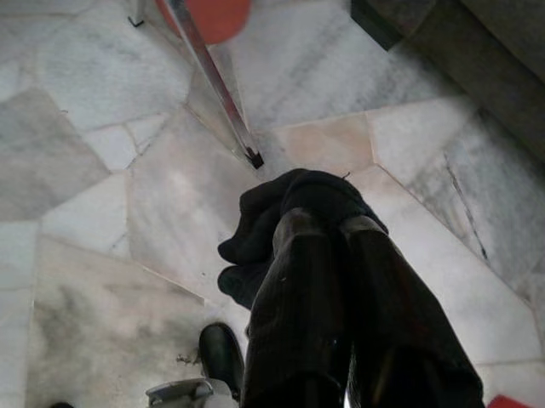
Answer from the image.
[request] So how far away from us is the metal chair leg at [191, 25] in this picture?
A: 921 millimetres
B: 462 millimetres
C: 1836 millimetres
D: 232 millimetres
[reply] B: 462 millimetres
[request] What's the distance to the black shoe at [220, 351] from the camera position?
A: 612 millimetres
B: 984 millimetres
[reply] A: 612 millimetres
